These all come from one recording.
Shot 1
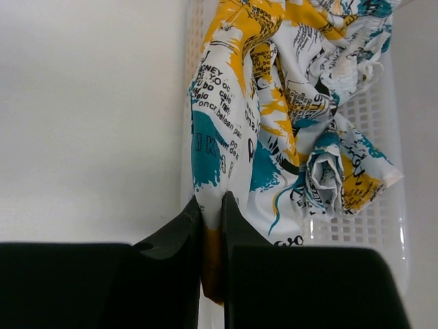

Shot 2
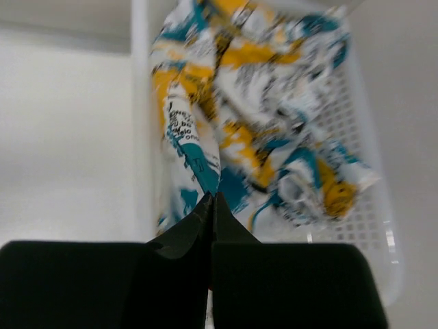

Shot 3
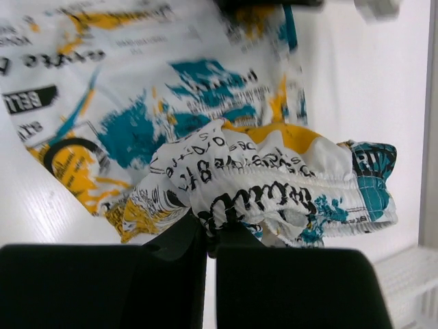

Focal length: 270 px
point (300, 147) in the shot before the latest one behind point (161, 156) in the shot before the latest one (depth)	11.6 cm
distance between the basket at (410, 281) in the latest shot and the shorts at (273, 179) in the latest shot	44.8 cm
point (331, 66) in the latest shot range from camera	36.8 cm
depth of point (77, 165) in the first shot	19.8 cm
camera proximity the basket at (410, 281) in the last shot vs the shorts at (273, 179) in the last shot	the shorts
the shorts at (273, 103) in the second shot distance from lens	31.4 cm
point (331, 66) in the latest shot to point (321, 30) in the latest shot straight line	4.9 cm
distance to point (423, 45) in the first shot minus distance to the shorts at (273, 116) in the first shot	7.8 cm
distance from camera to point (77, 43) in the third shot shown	27.1 cm
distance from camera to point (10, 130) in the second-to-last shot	26.8 cm
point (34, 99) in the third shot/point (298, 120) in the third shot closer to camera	point (34, 99) in the third shot
